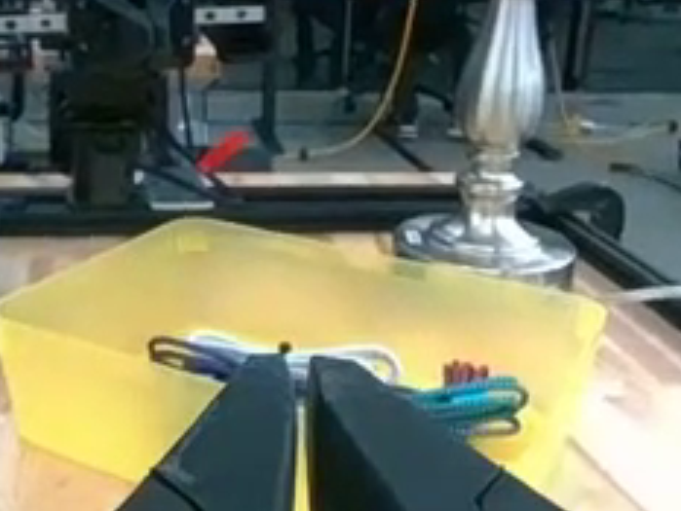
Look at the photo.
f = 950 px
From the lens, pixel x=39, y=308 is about 0.48m away.
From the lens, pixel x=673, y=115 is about 5.20m away.
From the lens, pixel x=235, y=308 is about 0.57m away.
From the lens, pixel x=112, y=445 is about 0.43m away.
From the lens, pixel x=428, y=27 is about 4.75m away.
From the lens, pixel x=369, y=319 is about 0.55m away.
